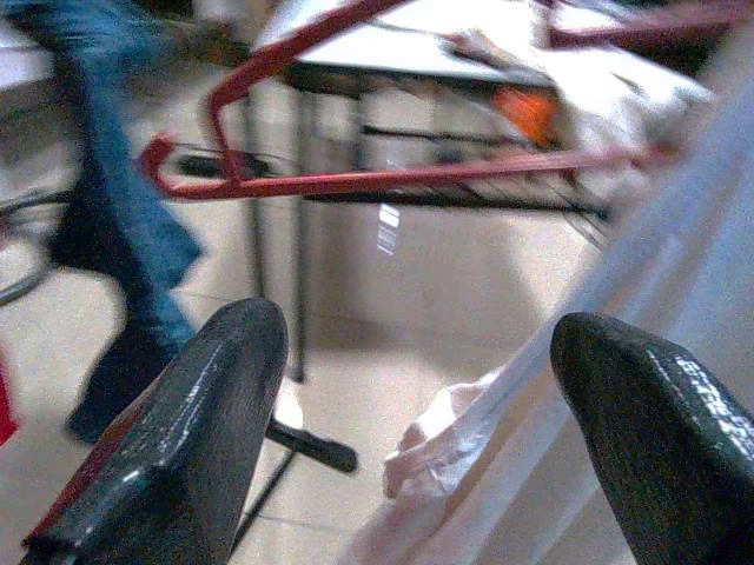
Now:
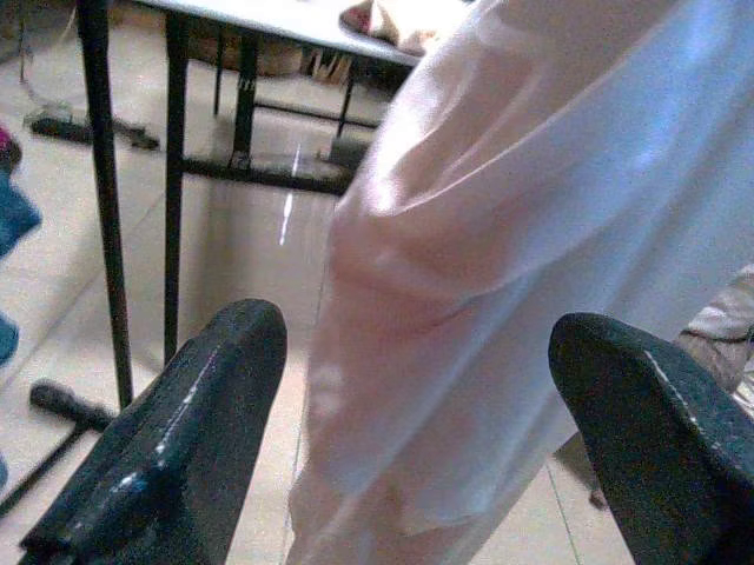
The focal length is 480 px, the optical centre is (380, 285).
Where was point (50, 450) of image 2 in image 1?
hidden
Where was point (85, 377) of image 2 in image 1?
hidden
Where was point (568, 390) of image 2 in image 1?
on the gripper
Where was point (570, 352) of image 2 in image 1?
on the gripper
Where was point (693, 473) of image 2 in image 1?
on the gripper
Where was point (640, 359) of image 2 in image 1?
on the gripper
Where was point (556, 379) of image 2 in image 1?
on the gripper
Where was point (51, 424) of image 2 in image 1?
hidden
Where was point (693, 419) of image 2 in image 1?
on the gripper
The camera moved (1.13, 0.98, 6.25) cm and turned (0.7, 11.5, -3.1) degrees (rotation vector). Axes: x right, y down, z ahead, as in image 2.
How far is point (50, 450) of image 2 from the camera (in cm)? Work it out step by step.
In image 1: hidden, so can't triangulate
Depth ≈ 77.6 cm
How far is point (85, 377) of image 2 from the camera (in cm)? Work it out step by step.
In image 1: hidden, so can't triangulate
Depth ≈ 87.2 cm
